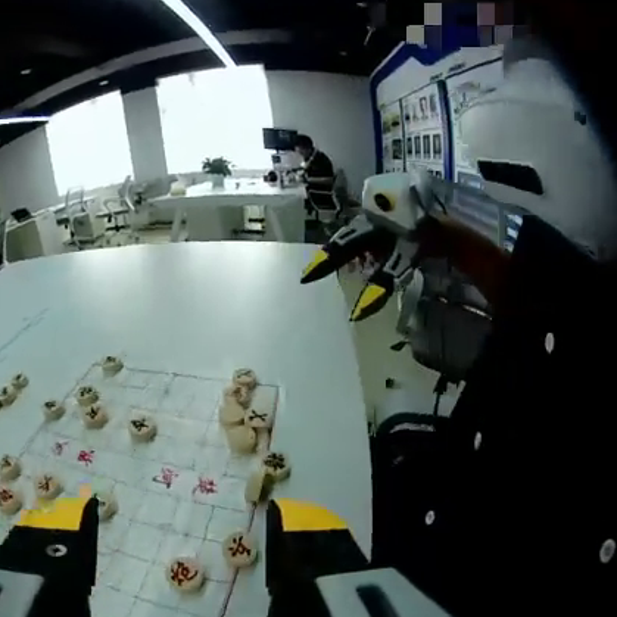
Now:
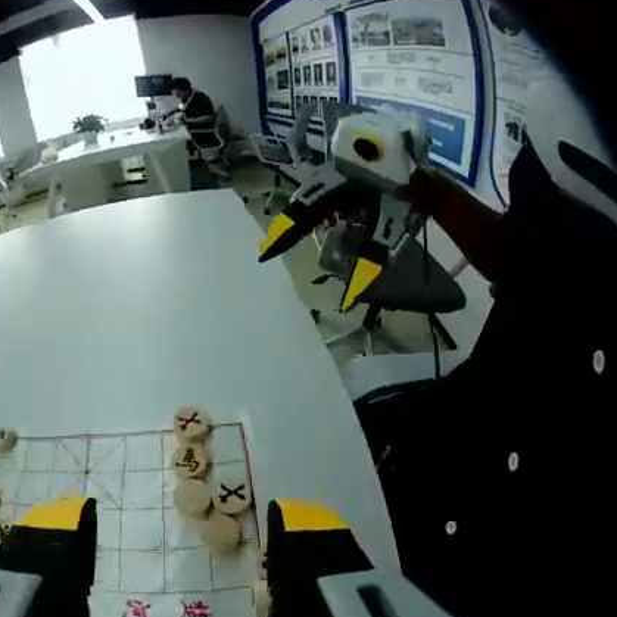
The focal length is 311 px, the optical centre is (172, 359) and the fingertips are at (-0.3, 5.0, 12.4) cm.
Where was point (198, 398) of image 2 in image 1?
[253, 366]
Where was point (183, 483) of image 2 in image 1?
[227, 406]
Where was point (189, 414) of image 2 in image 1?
[244, 371]
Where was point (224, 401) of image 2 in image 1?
[271, 372]
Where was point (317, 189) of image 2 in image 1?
[350, 233]
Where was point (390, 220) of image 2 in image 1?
[399, 256]
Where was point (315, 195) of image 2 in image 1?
[348, 237]
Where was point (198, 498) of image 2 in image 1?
[234, 414]
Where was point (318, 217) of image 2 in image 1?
[351, 254]
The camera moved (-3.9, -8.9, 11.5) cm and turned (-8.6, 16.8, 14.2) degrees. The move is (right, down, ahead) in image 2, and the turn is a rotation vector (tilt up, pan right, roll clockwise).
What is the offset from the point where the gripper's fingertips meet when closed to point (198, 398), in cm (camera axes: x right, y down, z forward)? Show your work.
Same point in image 1: (253, 366)
Lens distortion: small
Without the rotation = (253, 366) rotated by (8.6, -16.8, -14.2) degrees = (155, 311)
Parallax in y = 311 − 398 = -87 px
Pixels from centre = 311 − 359 = -48 px
Depth = (focal length × move down − pixels from centre × move ahead) / parallax = (311 × (-8.9) − (-48) × 11.5) / (-87) = (-2767.9 − (-552)) / (-87) = -2215.9 / (-87) = 25.5 cm
Right of the camera = (x − centre x) × depth / focal length = (198 − 172) × 25.5 / 311 = 2.1 cm
Down from the camera = (y − centre y) × depth / focal length = (398 − 359) × 25.5 / 311 = 3.2 cm
Offset = (right, down, depth) − fingertips = (2.1, 3.2, 25.5) − (-0.3, 5.0, 12.4) = (2.4, -1.8, 13.1) cm
Is that point where the fingertips would close? no
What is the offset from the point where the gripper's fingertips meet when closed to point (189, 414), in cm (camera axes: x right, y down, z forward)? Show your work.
Same point in image 1: (244, 371)
Lens distortion: small
Without the rotation = (244, 371) rotated by (8.6, -16.8, -14.2) degrees = (147, 318)
Parallax in y = 318 − 414 = -96 px
Pixels from centre = 318 − 359 = -41 px
Depth = (focal length × move down − pixels from centre × move ahead) / parallax = (311 × (-8.9) − (-41) × 11.5) / (-96) = (-2767.9 − (-471.5)) / (-96) = -2296.4 / (-96) = 23.9 cm
Right of the camera = (x − centre x) × depth / focal length = (189 − 172) × 23.9 / 311 = 1.3 cm
Down from the camera = (y − centre y) × depth / focal length = (414 − 359) × 23.9 / 311 = 4.2 cm
Offset = (right, down, depth) − fingertips = (1.3, 4.2, 23.9) − (-0.3, 5.0, 12.4) = (1.6, -0.8, 11.5) cm
Is that point where the fingertips would close? no
